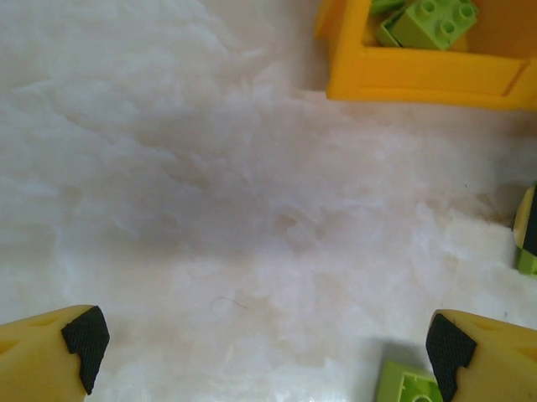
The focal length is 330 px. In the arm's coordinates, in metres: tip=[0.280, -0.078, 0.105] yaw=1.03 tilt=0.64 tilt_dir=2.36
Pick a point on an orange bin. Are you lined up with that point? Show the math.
Orange bin: pixel (489, 69)
Spot straight below the gripper: (236, 290)
Error right in the image ≈ 0.131 m
Error up in the image ≈ 0.120 m
Image right, in the arm's axes = (cos(yaw), sin(yaw)) = (cos(1.03), sin(1.03)) = (0.515, 0.857)
Image up, in the arm's axes = (-sin(yaw), cos(yaw)) = (-0.857, 0.515)
Move = error right × image right + error up × image up = 0.131 × (0.515, 0.857) + 0.120 × (-0.857, 0.515) = (-0.035, 0.174) m
Target = tip + move = (0.280, -0.078) + (-0.035, 0.174) = (0.245, 0.096) m
Distance to move = √((-0.035)² + 0.174²) = 0.177 m
Lined up (within 0.02 m)? 0.177 ≥ 0.02, so no
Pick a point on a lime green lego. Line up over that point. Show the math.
Lime green lego: pixel (431, 24)
Spot straight below the gripper: (236, 290)
Error right in the image ≈ 0.103 m
Error up in the image ≈ 0.148 m
Image right, in the arm's axes = (cos(yaw), sin(yaw)) = (cos(1.03), sin(1.03)) = (0.515, 0.857)
Image up, in the arm's axes = (-sin(yaw), cos(yaw)) = (-0.857, 0.515)
Move = error right × image right + error up × image up = 0.103 × (0.515, 0.857) + 0.148 × (-0.857, 0.515) = (-0.074, 0.164) m
Target = tip + move = (0.280, -0.078) + (-0.074, 0.164) = (0.206, 0.086) m
Distance to move = √((-0.074)² + 0.164²) = 0.180 m
Lined up before the move (within 0.02 m)? 0.180 ≥ 0.02, so no
